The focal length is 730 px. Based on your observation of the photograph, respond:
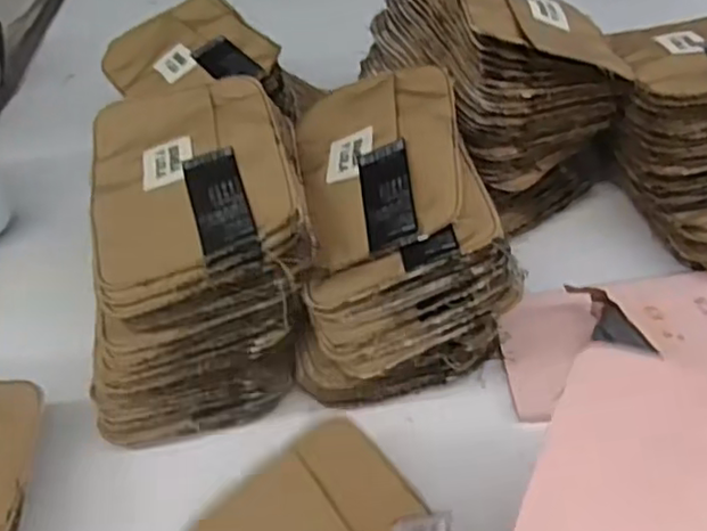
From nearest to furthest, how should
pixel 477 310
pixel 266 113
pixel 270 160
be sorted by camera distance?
1. pixel 477 310
2. pixel 270 160
3. pixel 266 113

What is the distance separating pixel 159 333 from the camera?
0.456m

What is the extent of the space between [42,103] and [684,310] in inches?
30.24

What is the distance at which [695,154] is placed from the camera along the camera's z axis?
1.732 feet

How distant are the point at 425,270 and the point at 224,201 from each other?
0.440 ft

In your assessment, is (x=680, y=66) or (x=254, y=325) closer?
(x=254, y=325)

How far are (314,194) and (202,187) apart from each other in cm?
7.9

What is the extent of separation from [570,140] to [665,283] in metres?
0.133

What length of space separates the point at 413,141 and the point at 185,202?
157 millimetres

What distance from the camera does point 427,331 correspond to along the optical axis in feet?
1.447

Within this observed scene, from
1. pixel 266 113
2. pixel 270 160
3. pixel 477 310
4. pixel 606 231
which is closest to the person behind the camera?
pixel 477 310

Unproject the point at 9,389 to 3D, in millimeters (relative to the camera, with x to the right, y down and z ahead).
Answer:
(-232, 84, 503)

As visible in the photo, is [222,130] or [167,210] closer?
[167,210]

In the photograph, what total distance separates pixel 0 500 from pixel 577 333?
383 millimetres

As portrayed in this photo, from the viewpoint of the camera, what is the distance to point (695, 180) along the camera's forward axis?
539 millimetres

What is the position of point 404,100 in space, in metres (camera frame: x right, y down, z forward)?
(0.038, -0.123, 0.543)

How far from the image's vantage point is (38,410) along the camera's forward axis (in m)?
0.491

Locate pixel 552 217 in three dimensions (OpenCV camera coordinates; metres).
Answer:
(0.172, -0.042, 0.625)

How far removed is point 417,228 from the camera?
1.459 ft

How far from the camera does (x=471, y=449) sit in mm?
471

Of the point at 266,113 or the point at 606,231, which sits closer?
the point at 266,113

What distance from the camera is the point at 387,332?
44.0 centimetres

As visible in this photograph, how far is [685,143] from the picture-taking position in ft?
1.709
